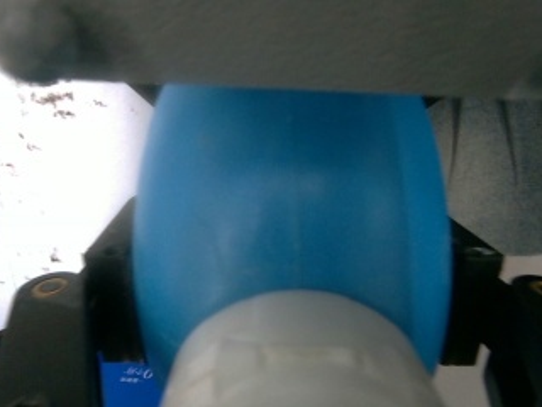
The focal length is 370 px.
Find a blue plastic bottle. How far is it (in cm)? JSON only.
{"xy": [292, 200], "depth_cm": 6.4}
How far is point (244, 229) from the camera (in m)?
0.065
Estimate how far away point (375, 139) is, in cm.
6.7
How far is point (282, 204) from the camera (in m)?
0.064
